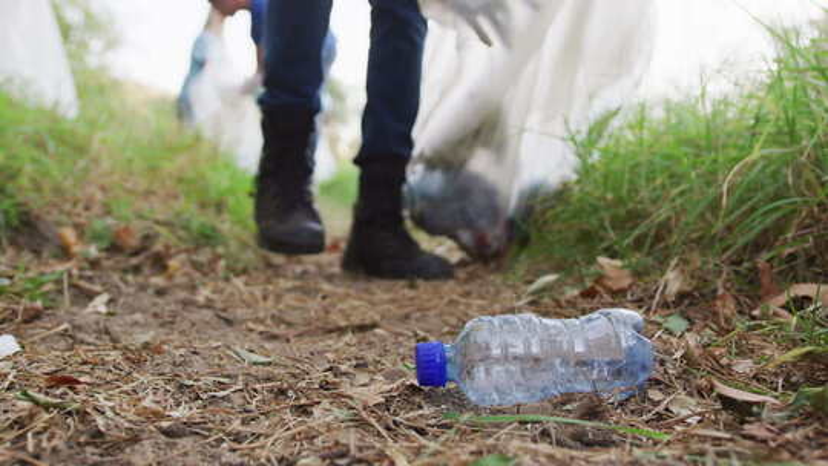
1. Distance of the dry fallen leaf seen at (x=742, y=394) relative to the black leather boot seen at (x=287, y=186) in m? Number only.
0.8
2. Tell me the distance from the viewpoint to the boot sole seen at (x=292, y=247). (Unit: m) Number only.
1.4
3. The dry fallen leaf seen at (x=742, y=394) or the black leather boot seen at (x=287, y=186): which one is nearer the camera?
dry fallen leaf
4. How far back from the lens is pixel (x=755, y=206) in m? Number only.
1.1
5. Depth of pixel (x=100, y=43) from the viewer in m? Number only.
1.9
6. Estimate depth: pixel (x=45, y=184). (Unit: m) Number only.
1.4
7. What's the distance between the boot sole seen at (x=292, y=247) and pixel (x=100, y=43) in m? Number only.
0.9
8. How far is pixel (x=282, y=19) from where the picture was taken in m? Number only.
1.2
